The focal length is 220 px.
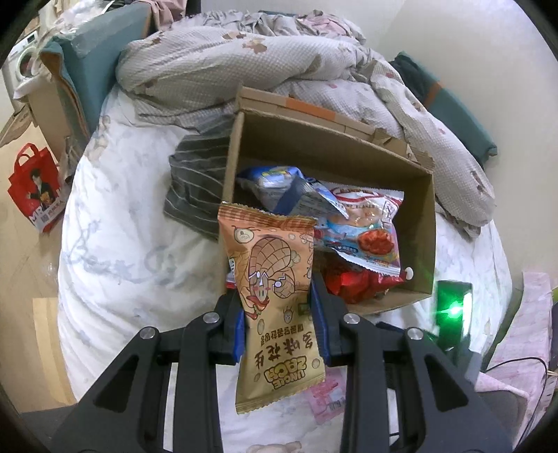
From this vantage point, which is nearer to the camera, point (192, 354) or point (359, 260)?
point (192, 354)

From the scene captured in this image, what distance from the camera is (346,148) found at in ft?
0.737

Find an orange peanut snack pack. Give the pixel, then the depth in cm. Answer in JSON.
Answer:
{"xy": [275, 275], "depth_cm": 10.0}

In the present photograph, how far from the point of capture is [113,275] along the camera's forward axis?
20.1 centimetres

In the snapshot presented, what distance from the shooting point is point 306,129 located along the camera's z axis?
0.192 m

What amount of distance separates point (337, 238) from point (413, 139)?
1.350ft

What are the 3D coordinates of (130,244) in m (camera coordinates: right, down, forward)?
(-0.191, 0.027, 0.226)

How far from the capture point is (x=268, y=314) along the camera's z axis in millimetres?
93

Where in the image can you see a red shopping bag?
(34, 188)

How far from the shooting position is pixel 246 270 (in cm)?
9.5

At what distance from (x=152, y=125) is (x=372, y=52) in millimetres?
881

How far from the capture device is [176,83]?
0.292 metres

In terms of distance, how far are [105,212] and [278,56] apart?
387mm

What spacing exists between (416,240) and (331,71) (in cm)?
41.7

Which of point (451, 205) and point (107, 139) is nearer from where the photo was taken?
point (107, 139)

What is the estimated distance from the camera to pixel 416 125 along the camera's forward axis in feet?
1.349

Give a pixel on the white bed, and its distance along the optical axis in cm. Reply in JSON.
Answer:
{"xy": [132, 251], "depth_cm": 22.4}

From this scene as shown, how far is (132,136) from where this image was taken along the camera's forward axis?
11.72 inches

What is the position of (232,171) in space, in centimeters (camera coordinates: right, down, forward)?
(-3.8, -4.1, 16.3)

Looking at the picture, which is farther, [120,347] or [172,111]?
[172,111]

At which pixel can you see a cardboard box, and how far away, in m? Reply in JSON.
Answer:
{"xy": [427, 222], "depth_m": 0.260}

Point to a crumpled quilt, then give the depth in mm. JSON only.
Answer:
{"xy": [244, 69], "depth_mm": 300}
